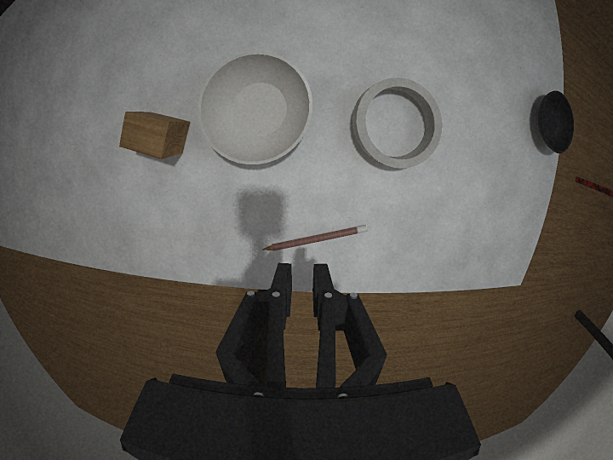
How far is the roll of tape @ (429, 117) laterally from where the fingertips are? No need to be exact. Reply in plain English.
The side offset from the fingertips to the roll of tape @ (429, 117) works out to 136 mm to the right.
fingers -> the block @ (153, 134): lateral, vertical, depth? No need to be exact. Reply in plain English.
To touch the block @ (153, 134), the robot must shift its gripper 147 mm to the left, 112 mm up and 68 mm forward.
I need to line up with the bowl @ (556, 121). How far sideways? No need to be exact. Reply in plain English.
Relative to the jaws, the side-to-side position of the bowl @ (556, 121) is 378 mm to the right.
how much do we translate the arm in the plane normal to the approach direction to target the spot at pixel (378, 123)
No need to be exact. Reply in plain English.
Relative to where the gripper currently aims, the spot at pixel (378, 123) lies 81 mm to the right and 113 mm up.
